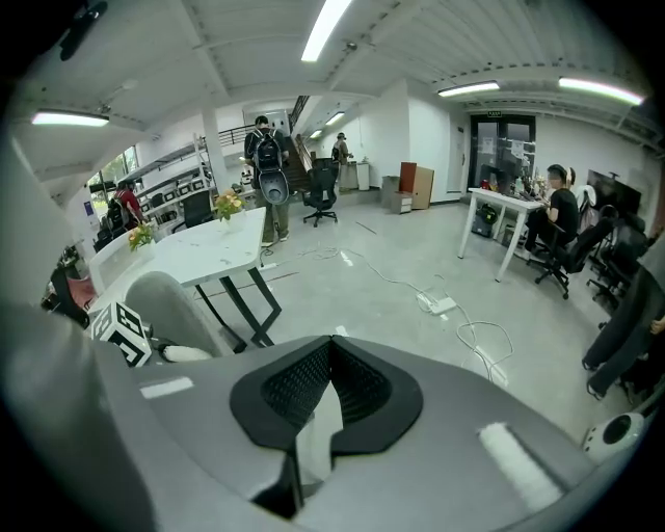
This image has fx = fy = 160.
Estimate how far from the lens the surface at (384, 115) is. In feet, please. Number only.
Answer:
9.0
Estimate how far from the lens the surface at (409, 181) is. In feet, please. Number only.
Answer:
9.4
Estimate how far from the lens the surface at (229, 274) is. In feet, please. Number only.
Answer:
1.0
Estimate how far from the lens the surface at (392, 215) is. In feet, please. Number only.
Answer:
9.5
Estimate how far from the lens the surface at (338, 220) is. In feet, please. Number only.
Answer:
9.4
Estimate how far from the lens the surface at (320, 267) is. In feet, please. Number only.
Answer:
5.3
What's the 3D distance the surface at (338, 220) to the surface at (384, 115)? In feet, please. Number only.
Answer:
9.1
